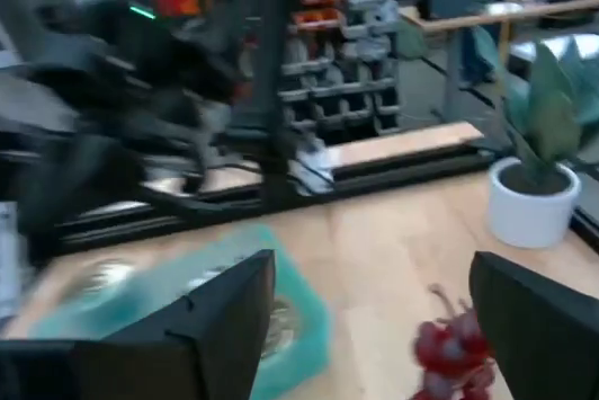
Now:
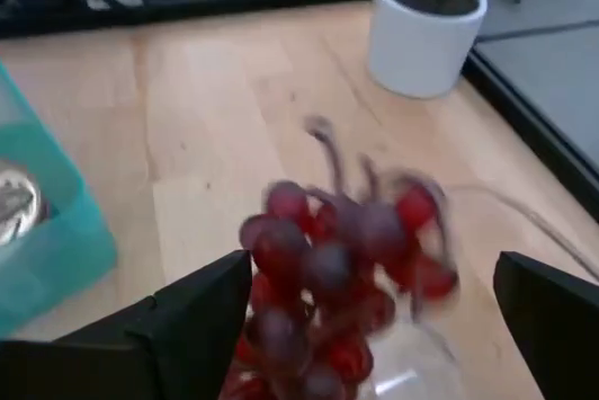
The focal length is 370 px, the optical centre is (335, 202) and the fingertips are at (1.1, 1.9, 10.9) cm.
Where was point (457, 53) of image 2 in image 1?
[559, 218]
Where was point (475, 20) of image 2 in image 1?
[571, 196]
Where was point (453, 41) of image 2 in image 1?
[552, 211]
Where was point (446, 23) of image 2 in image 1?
[545, 200]
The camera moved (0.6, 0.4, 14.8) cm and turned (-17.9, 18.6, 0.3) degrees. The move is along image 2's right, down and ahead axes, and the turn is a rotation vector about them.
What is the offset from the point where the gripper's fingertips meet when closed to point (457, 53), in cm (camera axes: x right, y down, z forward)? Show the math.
In image 1: (559, 218)
Lens distortion: small
Corrected for the turn = (559, 218) rotated by (17.9, -18.6, -0.3) degrees = (421, 104)
Disparity in y = 104 - 53 = 51 px
Pixels from centre = 104 - 202 = -98 px
Depth = (focal length * move down - pixels from centre * move ahead) / disparity = (370 * 0.4 - (-98) * 14.8) / 51 = (148 - (-1450.4)) / 51 = 1598.4 / 51 = 31.3 cm
Right of the camera: about 10.4 cm
Down from the camera: about -12.8 cm
From the fingertips = (right, down, depth) - fingertips = (10.4, -12.8, 31.3) - (1.1, 1.9, 10.9) = (9.3, -14.7, 20.4) cm
If I closed now, would that point be between the fingertips? no
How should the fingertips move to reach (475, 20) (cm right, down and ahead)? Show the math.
In image 1: (571, 196)
Lens distortion: small
Corrected for the turn = (571, 196) rotated by (17.9, -18.6, -0.3) degrees = (433, 83)
Disparity in y = 83 - 20 = 63 px
Pixels from centre = 83 - 202 = -119 px
Depth = (focal length * move down - pixels from centre * move ahead) / disparity = (370 * 0.4 - (-119) * 14.8) / 63 = (148 - (-1761.2)) / 63 = 1909.2 / 63 = 30.3 cm
Right of the camera: about 11.6 cm
Down from the camera: about -15.1 cm
From the fingertips = (right, down, depth) - fingertips = (11.6, -15.1, 30.3) - (1.1, 1.9, 10.9) = (10.5, -17.0, 19.4) cm
If I closed now, would that point be between the fingertips? no
